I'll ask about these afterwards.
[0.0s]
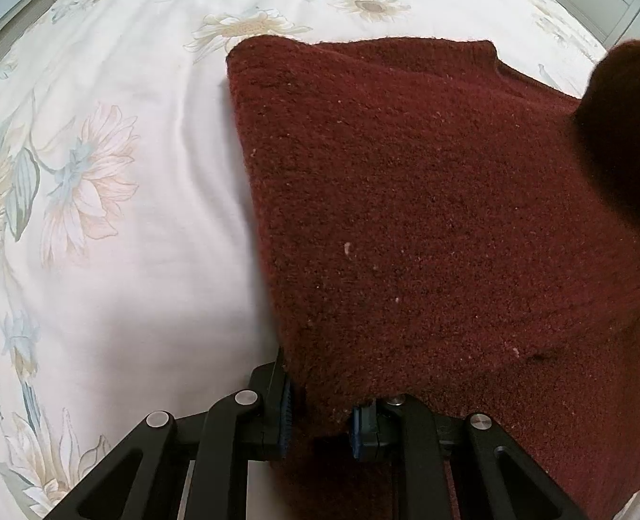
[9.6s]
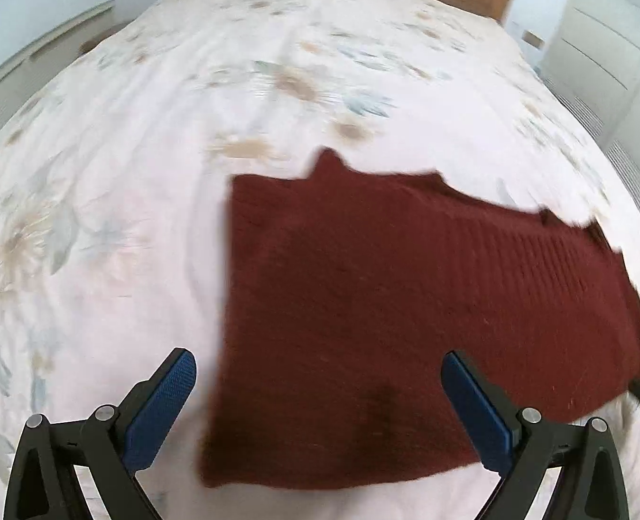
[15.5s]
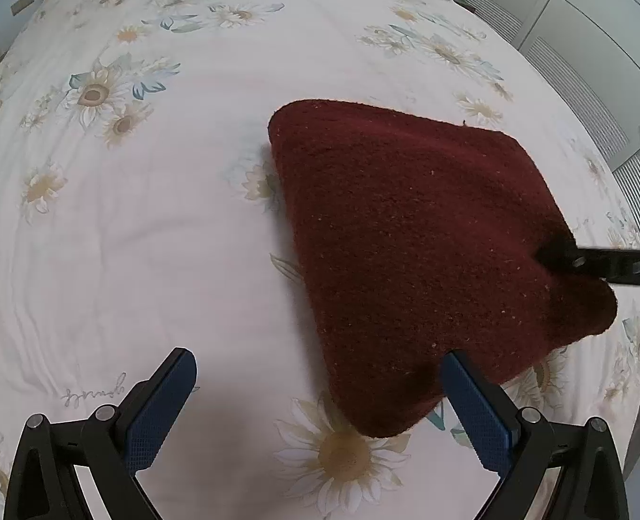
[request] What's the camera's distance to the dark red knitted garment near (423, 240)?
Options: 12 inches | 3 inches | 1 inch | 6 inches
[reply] 6 inches
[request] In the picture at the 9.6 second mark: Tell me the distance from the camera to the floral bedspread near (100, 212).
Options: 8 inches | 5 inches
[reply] 8 inches
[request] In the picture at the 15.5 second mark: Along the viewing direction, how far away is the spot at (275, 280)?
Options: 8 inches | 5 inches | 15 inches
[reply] 8 inches
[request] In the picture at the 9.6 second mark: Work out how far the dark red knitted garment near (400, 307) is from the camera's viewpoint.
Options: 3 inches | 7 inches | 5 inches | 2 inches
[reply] 7 inches
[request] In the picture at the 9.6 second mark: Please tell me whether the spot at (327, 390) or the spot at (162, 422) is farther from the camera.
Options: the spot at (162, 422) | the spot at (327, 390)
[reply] the spot at (327, 390)
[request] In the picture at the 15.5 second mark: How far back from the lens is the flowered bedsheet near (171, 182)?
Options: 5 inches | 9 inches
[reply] 9 inches
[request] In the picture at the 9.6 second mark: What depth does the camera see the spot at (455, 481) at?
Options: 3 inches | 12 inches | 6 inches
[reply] 6 inches
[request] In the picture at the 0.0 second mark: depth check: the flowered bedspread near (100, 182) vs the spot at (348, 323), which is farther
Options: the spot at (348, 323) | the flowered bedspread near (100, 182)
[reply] the flowered bedspread near (100, 182)
